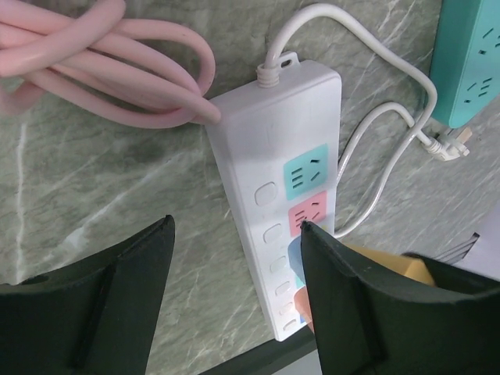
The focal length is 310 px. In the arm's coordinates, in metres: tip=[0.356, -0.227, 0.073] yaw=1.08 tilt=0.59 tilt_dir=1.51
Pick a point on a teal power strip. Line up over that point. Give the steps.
Teal power strip: at (466, 58)
Where the gripper would land: (189, 166)
Gap right in the picture ≈ 0.205 m
Gap up in the picture ≈ 0.047 m
Picture right, in the arm's axes = (cos(yaw), sin(yaw)) = (cos(1.08), sin(1.08)) = (0.471, 0.882)
Picture up, in the arm's axes = (-sin(yaw), cos(yaw)) = (-0.882, 0.471)
Move = gap right × picture right + gap up × picture up = 0.205 × (0.471, 0.882) + 0.047 × (-0.882, 0.471) = (0.055, 0.203) m
Goal = tip + move = (0.356, -0.227) + (0.055, 0.203) = (0.411, -0.024) m
Length of the move = √(0.055² + 0.203²) = 0.210 m
Lined up before the move (within 0.02 m)? 0.210 ≥ 0.02, so no
